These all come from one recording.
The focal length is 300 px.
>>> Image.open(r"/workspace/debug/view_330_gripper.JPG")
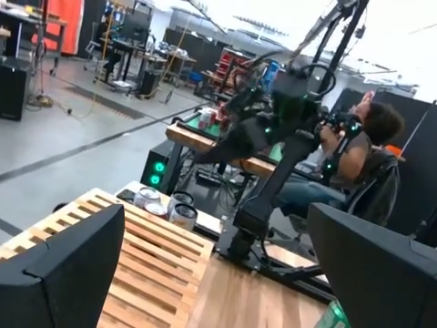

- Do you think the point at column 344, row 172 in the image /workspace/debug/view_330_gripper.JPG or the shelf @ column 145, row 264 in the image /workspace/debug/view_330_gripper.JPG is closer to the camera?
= shelf @ column 145, row 264 in the image /workspace/debug/view_330_gripper.JPG
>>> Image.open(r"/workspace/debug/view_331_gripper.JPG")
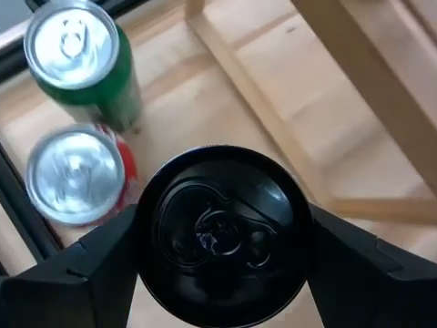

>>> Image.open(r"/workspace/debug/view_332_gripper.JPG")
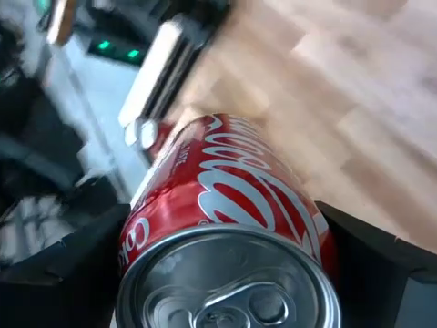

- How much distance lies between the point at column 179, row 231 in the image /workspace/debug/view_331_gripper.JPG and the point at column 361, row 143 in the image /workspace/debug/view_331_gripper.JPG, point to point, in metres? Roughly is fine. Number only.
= 0.3
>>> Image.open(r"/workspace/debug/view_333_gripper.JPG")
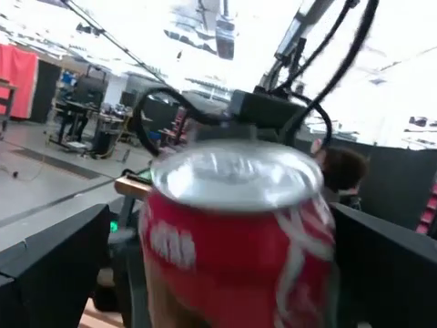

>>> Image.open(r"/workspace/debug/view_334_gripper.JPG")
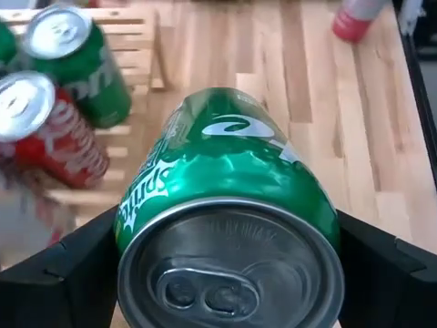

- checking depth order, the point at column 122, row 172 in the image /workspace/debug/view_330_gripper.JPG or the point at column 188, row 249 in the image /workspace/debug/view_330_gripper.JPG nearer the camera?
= point at column 188, row 249 in the image /workspace/debug/view_330_gripper.JPG
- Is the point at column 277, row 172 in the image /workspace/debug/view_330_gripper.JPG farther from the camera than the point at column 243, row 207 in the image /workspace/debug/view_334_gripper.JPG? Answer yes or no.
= yes
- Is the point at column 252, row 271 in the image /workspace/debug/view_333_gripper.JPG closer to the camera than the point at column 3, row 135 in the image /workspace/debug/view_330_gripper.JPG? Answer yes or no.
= yes
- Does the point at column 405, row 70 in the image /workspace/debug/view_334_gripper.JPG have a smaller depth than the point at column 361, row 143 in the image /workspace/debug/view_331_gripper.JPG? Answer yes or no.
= no
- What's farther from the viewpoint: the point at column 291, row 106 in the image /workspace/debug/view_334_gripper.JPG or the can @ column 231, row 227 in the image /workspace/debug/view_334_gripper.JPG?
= point at column 291, row 106 in the image /workspace/debug/view_334_gripper.JPG
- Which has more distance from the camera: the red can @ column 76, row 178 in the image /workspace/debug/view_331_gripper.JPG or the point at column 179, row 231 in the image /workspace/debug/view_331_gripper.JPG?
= red can @ column 76, row 178 in the image /workspace/debug/view_331_gripper.JPG
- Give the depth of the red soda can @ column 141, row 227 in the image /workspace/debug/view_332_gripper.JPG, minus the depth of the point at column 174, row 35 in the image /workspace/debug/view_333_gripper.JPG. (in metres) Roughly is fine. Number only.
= -5.0
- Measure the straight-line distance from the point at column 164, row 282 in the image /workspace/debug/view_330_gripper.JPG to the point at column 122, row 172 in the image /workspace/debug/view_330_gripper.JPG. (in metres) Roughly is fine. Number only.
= 2.7
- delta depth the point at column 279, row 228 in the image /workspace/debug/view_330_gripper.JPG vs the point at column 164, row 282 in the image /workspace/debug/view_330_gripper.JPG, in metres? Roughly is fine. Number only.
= 2.4
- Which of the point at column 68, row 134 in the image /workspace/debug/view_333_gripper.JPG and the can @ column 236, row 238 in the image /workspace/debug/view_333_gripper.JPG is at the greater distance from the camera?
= point at column 68, row 134 in the image /workspace/debug/view_333_gripper.JPG
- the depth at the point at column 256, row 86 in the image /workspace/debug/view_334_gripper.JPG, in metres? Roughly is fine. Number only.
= 0.6
